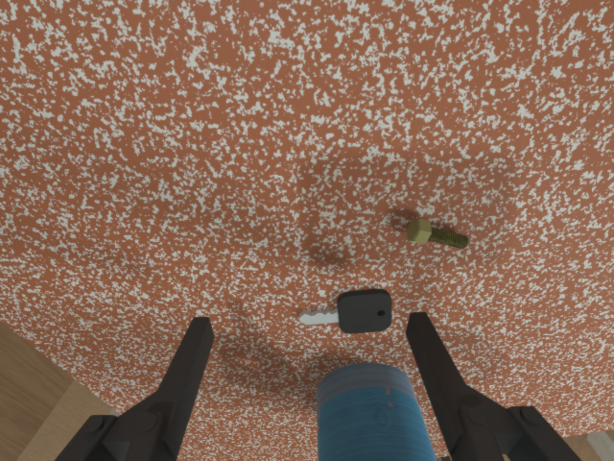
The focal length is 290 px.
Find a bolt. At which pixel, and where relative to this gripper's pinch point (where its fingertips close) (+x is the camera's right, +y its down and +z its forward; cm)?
(426, 232), offset (4.6, -3.8, -0.5)

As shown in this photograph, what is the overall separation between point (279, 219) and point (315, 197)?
1.8 cm

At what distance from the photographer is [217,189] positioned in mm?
115

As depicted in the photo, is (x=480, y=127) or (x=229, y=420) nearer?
(x=480, y=127)

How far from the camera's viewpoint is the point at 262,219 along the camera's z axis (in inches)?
4.80

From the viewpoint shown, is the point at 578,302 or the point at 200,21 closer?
the point at 200,21

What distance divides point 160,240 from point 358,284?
3.62 inches

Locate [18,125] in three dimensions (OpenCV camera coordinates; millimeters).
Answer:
(-101, -37, 102)

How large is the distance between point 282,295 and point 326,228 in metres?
0.043

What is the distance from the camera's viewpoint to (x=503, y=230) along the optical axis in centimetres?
12.5

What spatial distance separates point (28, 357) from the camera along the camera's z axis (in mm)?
442

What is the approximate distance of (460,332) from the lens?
6.21 inches

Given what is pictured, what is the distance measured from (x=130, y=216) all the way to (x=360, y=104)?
101mm

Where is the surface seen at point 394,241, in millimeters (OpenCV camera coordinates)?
(38, 5, 128)

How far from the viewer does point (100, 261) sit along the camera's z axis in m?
0.133

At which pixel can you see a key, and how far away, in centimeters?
[356,312], 14.5 centimeters

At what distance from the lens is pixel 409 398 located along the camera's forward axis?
0.160 metres

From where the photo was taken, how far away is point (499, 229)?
0.125 metres

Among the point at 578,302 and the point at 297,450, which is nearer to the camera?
the point at 578,302
